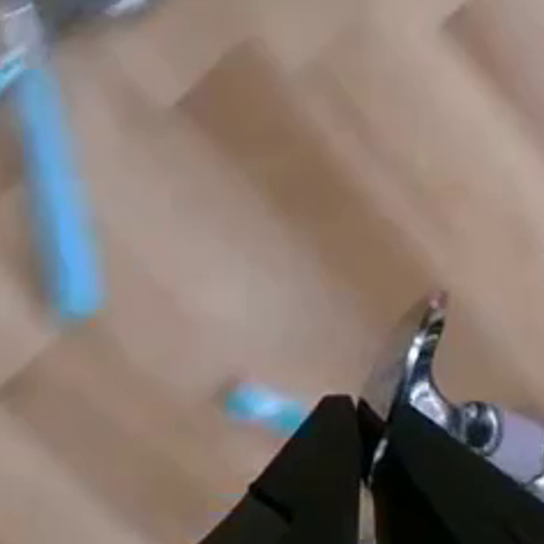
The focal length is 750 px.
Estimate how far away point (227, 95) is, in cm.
27.3
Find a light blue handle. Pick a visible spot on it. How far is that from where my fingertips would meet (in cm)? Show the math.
Where the fingertips would meet: pixel (367, 426), depth ≈ 10.9 cm
Light blue handle: pixel (54, 183), depth ≈ 27.3 cm
Forward = object depth - fingertip depth = 27.3 - 10.9 = 16.4 cm
Right of the fingertips ≈ -9.9 cm
Down from the fingertips ≈ -6.1 cm
Straight-line distance = √(forward² + right² + down²) = √(16.4² + (-9.9)² + (-6.1)²) = 20.1 cm
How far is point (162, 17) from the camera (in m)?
0.263
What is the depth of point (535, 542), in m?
0.064
